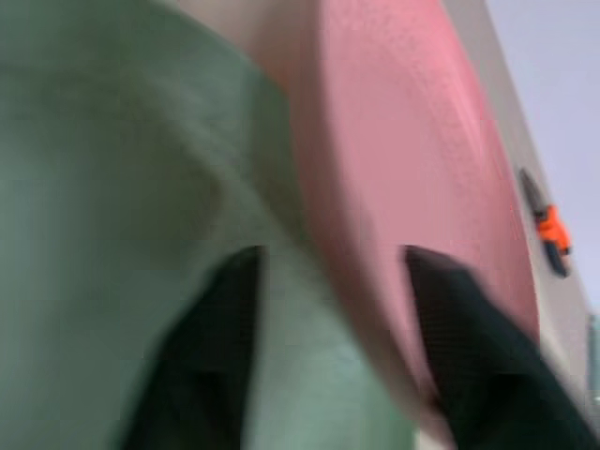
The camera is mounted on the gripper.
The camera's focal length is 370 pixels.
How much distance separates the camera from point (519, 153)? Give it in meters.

I'd estimate 0.449 m.

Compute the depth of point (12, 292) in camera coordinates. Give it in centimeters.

Estimated at 7.7 cm.

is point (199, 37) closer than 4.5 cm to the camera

No.

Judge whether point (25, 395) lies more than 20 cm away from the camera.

No.

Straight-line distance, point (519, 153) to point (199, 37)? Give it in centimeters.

About 45.2 cm.

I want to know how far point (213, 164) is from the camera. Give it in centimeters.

About 11.5 cm.

